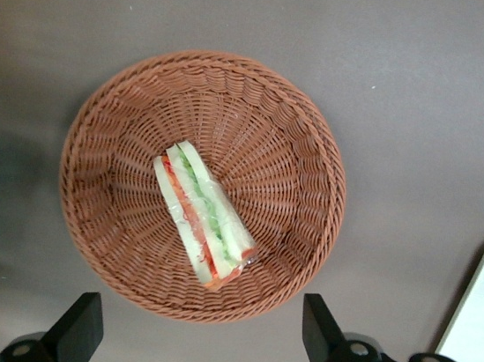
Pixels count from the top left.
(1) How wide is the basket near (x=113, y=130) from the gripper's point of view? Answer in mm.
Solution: 290
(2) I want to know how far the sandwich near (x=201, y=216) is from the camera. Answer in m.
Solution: 0.313
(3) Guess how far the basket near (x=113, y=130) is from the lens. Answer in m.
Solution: 0.365
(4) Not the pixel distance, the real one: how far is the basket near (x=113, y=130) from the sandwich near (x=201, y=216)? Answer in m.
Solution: 0.142
